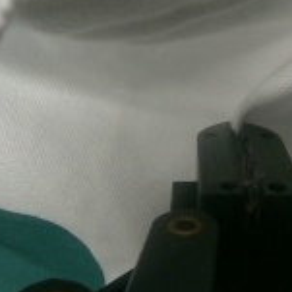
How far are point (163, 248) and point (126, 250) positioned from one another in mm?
127

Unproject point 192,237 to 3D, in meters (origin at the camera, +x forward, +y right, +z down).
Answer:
(0.070, 0.008, 0.015)

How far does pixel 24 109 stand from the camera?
19.3 cm

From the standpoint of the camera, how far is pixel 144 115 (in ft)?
0.578

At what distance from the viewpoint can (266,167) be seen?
0.087 meters

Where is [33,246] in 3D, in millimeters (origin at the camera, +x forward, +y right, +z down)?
(211, -53, 49)

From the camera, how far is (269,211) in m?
0.077

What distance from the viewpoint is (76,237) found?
20.0 cm

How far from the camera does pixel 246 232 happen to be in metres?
0.080

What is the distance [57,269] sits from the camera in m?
0.209

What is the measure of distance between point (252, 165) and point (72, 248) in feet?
0.439

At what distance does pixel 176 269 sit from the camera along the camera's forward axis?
0.062m

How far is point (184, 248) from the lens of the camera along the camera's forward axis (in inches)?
2.63

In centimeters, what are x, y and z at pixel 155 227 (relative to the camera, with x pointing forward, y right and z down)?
(7.3, 0.2, 1.4)
